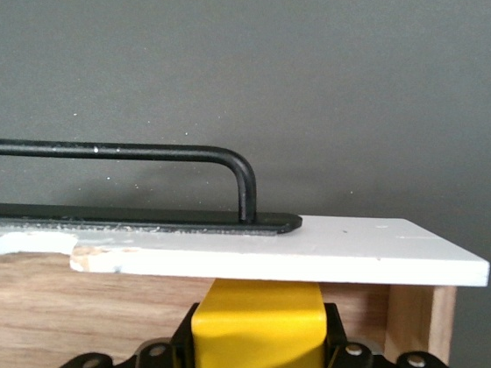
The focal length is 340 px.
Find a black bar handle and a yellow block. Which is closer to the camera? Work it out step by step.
Black bar handle: at (227, 158), depth ≈ 14.8 cm
Yellow block: at (258, 330), depth ≈ 11.8 cm
Depths: 11.8 < 14.8
Answer: yellow block
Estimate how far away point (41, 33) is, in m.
0.267
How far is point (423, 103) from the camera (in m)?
0.285
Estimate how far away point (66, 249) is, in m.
0.127
